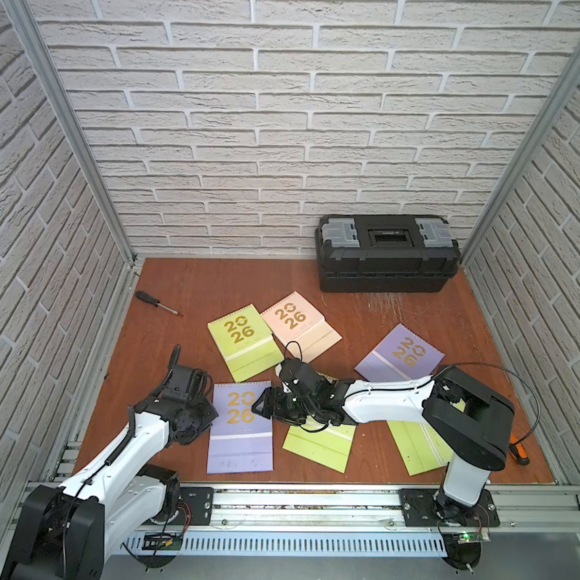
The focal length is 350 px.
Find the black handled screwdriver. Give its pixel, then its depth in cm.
(143, 297), 110.9 cm
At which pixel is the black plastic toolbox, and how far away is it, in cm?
(356, 253), 101.4 cm
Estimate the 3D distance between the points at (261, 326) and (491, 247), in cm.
78.3
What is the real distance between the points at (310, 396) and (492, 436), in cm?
31.3
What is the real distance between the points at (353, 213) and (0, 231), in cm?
91.5
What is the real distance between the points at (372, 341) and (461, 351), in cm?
25.3
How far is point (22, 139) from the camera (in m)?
0.746
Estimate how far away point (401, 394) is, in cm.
54.8
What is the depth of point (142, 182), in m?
1.050
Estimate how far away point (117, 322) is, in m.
1.083
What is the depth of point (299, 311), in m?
1.074
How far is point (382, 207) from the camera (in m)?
1.124
